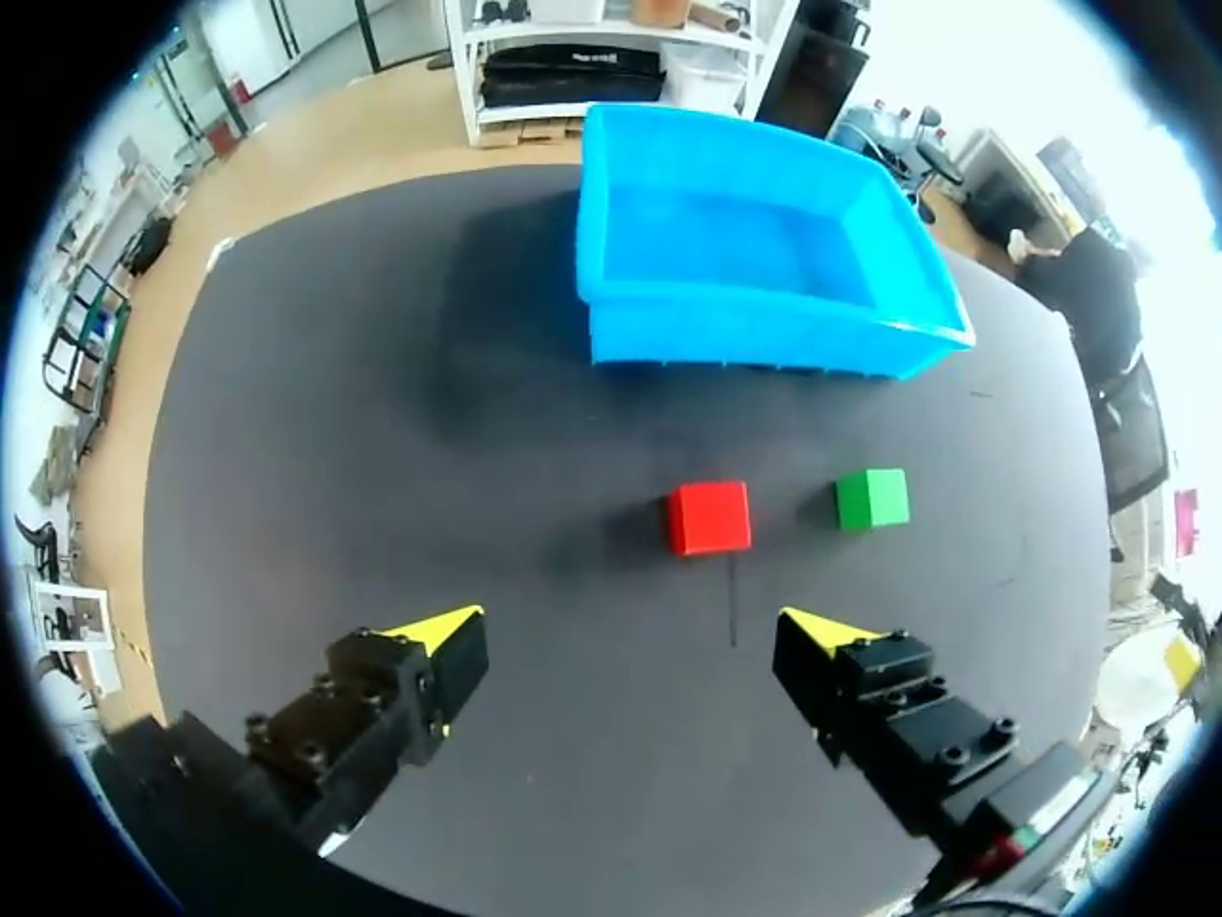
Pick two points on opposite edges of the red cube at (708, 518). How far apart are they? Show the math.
Physical span ≈ 3.2 cm
Endpoints: (705, 481), (712, 555)
Span in the image = √((712 - 705)² + (555 - 481)²) = 74 px
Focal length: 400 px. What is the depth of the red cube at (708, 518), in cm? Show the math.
Distance = focal length × physical span / span in the image = 400 × 3.2 / 74 = 17.3 cm
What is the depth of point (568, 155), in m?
1.162
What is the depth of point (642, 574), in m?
0.189
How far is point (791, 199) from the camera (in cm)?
24.5
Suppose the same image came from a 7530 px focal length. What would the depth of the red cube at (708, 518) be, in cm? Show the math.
Distance = focal length × physical span / span in the image = 7530 × 3.2 / 74 = 325.6 cm
